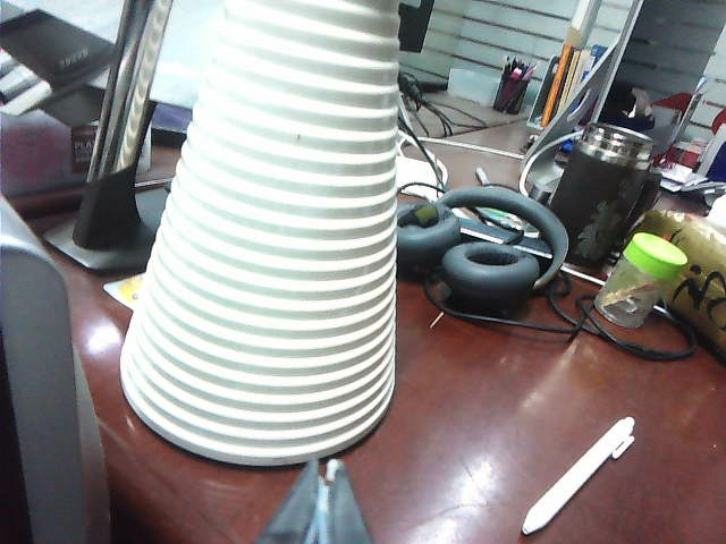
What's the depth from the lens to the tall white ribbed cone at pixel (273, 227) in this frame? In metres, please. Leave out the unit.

0.238

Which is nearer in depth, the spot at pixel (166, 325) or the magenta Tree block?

No magenta Tree block in this image

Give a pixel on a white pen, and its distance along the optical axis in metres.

(579, 477), 0.303 meters

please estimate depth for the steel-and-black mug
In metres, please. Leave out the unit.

0.557

